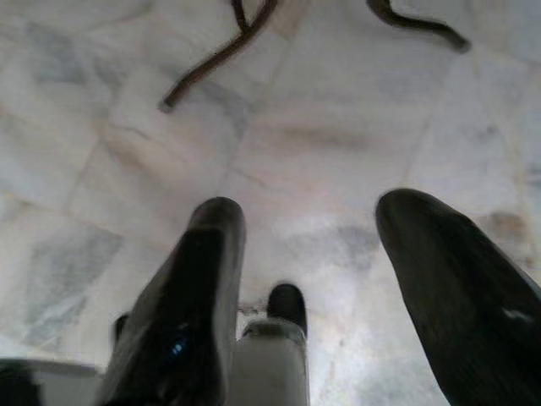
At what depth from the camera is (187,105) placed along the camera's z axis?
701 mm

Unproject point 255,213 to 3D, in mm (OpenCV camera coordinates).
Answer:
(-31, 25, 649)

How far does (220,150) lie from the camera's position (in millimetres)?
674

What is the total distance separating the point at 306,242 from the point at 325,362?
0.21 metres

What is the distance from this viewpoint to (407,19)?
0.56 meters

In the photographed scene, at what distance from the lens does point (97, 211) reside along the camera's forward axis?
2.201ft

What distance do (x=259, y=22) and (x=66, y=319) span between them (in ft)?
2.07

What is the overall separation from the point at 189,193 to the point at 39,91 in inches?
18.58

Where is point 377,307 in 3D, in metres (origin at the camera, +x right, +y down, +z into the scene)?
(0.189, 0.192, 0.613)

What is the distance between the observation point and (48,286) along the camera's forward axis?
0.65 m

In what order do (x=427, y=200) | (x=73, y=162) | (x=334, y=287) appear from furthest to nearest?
(x=73, y=162)
(x=334, y=287)
(x=427, y=200)

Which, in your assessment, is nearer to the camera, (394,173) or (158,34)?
(394,173)

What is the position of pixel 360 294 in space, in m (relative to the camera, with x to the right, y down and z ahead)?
(0.160, 0.171, 0.617)

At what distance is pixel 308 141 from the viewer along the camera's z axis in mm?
668

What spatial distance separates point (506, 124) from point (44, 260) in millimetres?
934

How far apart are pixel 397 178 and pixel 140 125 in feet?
1.73

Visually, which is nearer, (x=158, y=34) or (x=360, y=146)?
(x=360, y=146)

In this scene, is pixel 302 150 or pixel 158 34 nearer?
pixel 302 150

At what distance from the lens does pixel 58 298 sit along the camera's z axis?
0.65 m

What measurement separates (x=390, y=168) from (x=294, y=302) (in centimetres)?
30.9

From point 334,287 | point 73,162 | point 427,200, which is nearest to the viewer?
point 427,200

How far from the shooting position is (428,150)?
0.66 metres

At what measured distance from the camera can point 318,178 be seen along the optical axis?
25.77 inches
